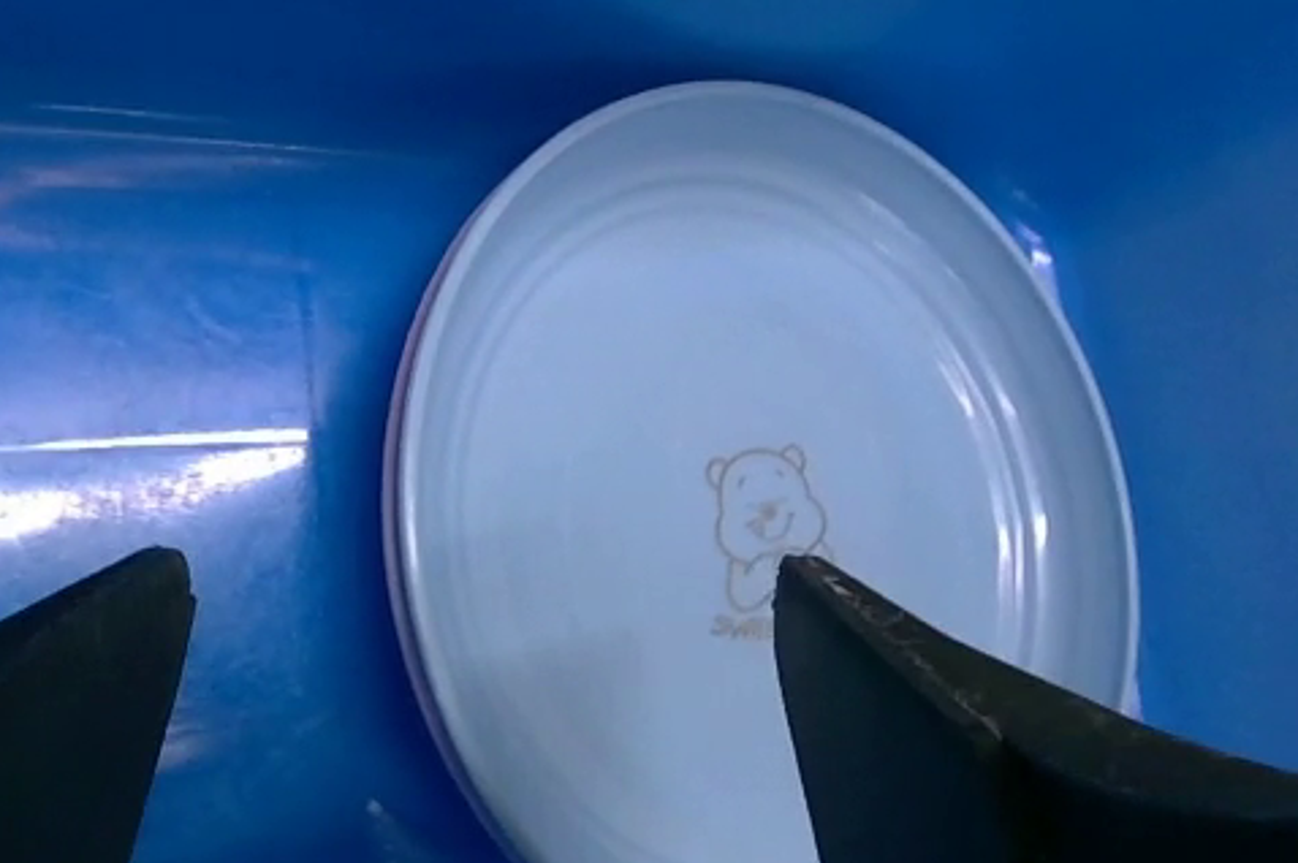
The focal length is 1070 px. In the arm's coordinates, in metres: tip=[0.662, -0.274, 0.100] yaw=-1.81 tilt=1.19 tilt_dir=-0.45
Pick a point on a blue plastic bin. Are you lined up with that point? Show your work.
Blue plastic bin: at (90, 120)
Going straight down, the gripper lands at: (322, 621)
Offset right in the image ≈ -0.054 m
Offset up in the image ≈ 0.093 m
Image right, in the arm's axes = (cos(yaw), sin(yaw)) = (cos(-1.81), sin(-1.81)) = (-0.237, -0.972)
Image up, in the arm's axes = (-sin(yaw), cos(yaw)) = (0.972, -0.237)
Move = offset right × image right + offset up × image up = -0.054 × (-0.237, -0.972) + 0.093 × (0.972, -0.237) = (0.103, 0.030) m
Target = tip + move = (0.662, -0.274) + (0.103, 0.030) = (0.765, -0.244) m
Length of the move = √(0.103² + 0.030²) = 0.107 m
Lined up (within 0.02 m)? 0.107 ≥ 0.02, so no
